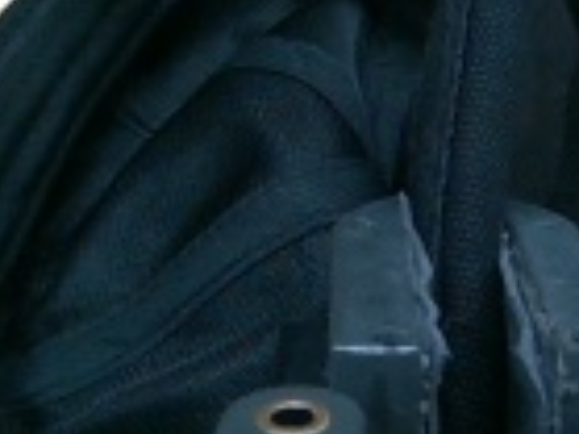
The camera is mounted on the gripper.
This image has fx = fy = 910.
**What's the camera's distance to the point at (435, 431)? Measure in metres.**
Looks like 0.08 metres.

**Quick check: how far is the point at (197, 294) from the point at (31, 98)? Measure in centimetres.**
Approximately 5 centimetres.

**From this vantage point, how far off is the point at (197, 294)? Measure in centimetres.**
Approximately 17 centimetres.

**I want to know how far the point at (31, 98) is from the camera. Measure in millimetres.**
Maybe 186 millimetres.

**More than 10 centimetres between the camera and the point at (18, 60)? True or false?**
true

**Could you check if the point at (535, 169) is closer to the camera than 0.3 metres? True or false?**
true

